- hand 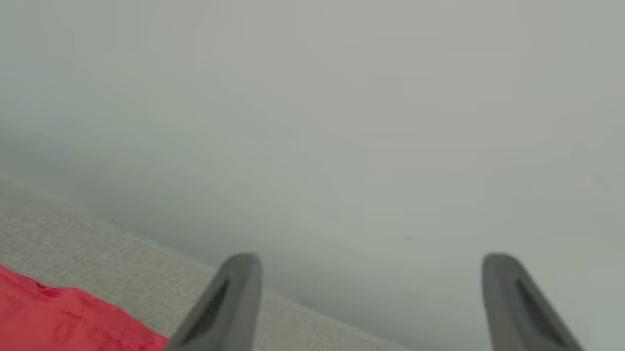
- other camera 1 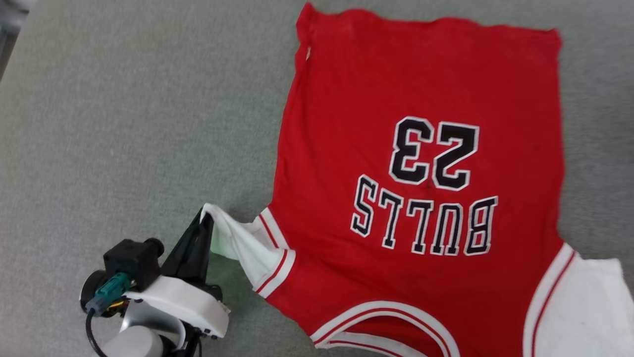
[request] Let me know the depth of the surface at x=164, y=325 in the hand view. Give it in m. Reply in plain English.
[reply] Approximately 0.342 metres.
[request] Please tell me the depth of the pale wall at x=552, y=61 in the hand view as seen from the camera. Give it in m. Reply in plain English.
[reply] The pale wall at x=552, y=61 in the hand view sits about 0.349 metres away.
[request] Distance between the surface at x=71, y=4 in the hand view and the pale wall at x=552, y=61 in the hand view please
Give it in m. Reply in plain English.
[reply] Approximately 0.371 metres.
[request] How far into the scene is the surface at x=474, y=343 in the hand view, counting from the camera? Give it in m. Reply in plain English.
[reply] I'd estimate 0.498 metres.
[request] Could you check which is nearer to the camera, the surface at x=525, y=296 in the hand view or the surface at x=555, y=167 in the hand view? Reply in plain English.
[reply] The nearer one is the surface at x=525, y=296 in the hand view.
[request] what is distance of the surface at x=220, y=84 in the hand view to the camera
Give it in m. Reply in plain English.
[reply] I'd estimate 0.461 metres.
